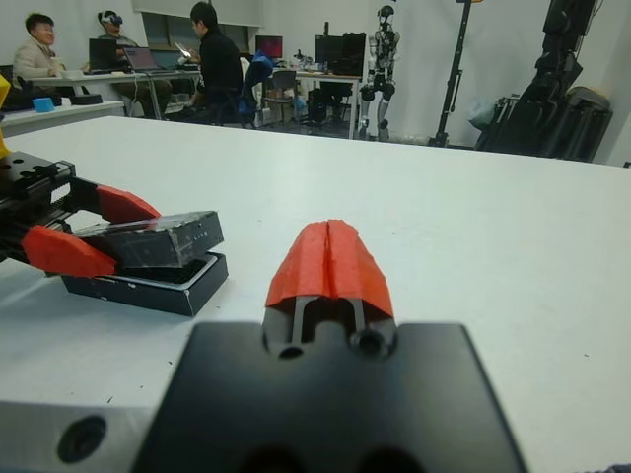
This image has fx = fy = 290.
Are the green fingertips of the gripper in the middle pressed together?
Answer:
Those fingertips are pressed together, but they're red rather than green.
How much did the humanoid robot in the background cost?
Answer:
I can't tell its price from a photo.
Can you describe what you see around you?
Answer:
My red-tipped gripper is over a white table, and at the left another gripper with red fingertips is holding the lid of a dark box above its base. Behind the table, a few people are at desks with laptops and monitors. A humanoid robot and some black equipment stand near the white wall.
Compared with the lid near (159, 239), is the surface at (391, 133) farther from the camera?
Answer:
Yep.
